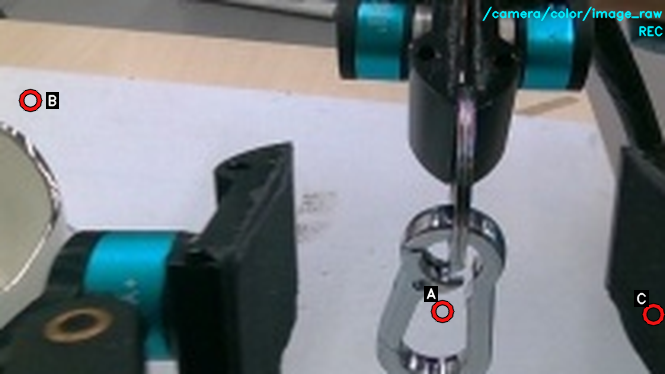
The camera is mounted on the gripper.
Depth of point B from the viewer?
approximately 53.7 centimeters
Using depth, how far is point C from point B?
approximately 52.9 centimeters
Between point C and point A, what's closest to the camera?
point C
